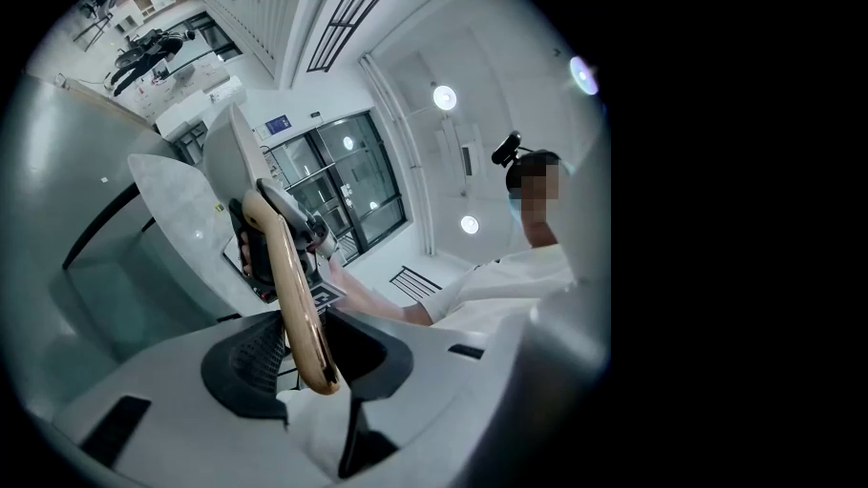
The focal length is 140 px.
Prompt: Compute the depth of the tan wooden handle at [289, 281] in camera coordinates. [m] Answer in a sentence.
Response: The distance from the camera to the tan wooden handle at [289, 281] comes out to 0.10 m.

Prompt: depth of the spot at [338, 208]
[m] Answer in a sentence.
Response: The spot at [338, 208] lies at roughly 3.45 m from the camera.

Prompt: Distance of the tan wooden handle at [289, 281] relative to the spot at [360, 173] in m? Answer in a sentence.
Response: The estimated distance from the tan wooden handle at [289, 281] to the spot at [360, 173] is 4.01 m.

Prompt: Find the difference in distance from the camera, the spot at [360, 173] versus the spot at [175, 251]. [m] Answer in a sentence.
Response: In this image, the spot at [360, 173] is behind the spot at [175, 251] by roughly 3.07 m.

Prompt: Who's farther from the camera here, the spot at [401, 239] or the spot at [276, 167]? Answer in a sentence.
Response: Of the spot at [401, 239] and the spot at [276, 167], the camera is farther from the spot at [401, 239].

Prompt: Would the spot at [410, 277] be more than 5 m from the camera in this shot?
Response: No.

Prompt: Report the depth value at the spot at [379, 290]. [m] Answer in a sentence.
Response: The spot at [379, 290] is at a depth of 3.99 m.

